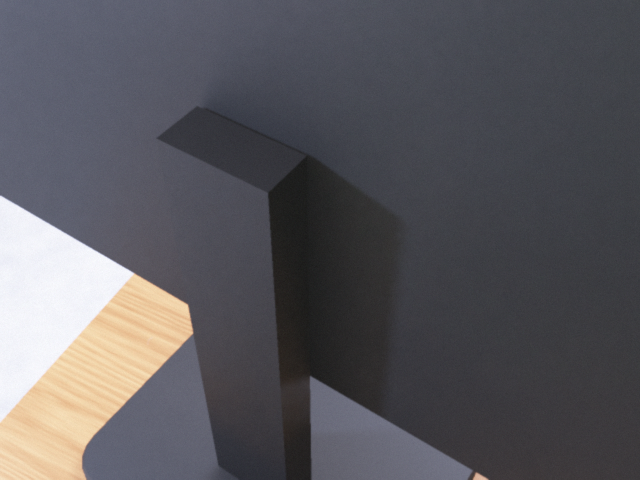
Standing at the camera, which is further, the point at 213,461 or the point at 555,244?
the point at 213,461

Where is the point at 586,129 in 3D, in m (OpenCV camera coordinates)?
(0.077, -0.032, 0.233)

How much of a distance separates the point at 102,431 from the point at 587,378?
344 millimetres

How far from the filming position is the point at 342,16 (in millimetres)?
260

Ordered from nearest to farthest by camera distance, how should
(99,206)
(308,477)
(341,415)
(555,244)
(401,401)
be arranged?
(555,244) → (401,401) → (99,206) → (308,477) → (341,415)

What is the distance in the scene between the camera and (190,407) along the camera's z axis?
545 millimetres

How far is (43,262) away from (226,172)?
1596 mm

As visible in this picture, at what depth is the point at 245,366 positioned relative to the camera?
40.1 cm

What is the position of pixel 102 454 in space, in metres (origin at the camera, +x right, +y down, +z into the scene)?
(-0.140, 0.138, 0.522)

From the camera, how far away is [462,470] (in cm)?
51.4

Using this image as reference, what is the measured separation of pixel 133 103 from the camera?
36.2cm

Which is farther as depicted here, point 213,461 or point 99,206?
point 213,461

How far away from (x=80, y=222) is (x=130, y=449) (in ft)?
0.510

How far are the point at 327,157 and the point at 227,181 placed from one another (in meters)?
0.039

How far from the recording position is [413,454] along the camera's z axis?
1.712 ft

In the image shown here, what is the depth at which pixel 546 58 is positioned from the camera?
0.742 ft

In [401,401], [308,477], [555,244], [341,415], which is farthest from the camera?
[341,415]

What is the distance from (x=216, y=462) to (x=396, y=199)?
285 millimetres

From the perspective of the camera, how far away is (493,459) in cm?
37.3

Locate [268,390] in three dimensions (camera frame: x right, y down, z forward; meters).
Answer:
(-0.026, 0.075, 0.403)

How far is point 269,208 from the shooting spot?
0.997 ft

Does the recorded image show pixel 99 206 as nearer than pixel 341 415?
Yes
